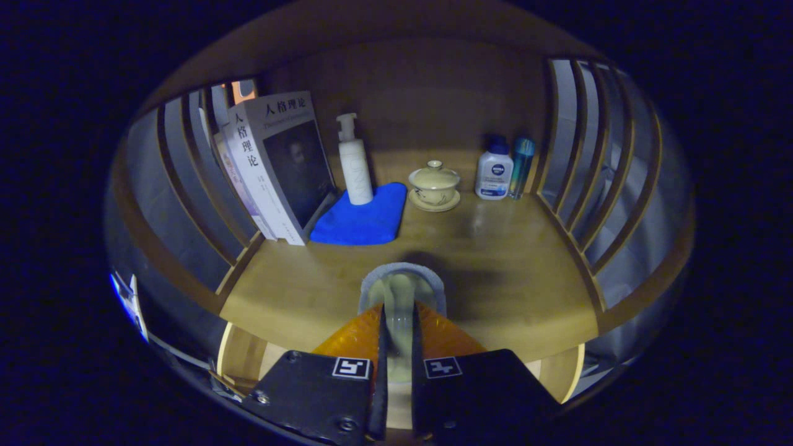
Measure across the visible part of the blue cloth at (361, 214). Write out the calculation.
Physical span ≈ 12.6 cm
Endpoints: (324, 214), (401, 214)
Span in pixels = 401 − 324 = 77 px
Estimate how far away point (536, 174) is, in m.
0.32
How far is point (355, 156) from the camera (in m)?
0.30
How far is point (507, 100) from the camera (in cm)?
22.8
